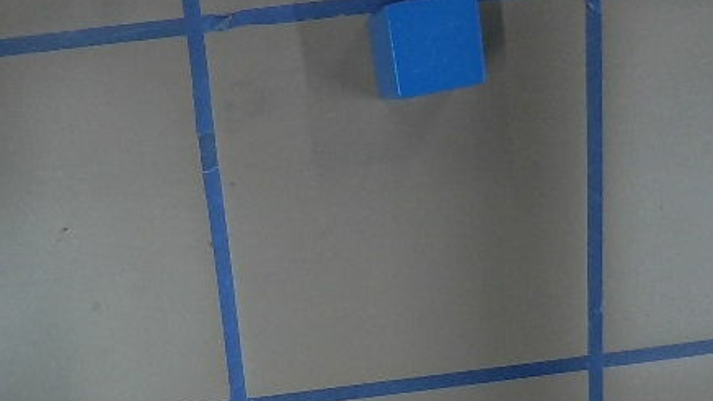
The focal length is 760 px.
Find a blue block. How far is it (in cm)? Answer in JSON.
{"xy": [426, 39], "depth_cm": 40.3}
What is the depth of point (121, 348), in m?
0.486
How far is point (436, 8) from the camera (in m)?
0.400
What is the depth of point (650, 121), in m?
0.469
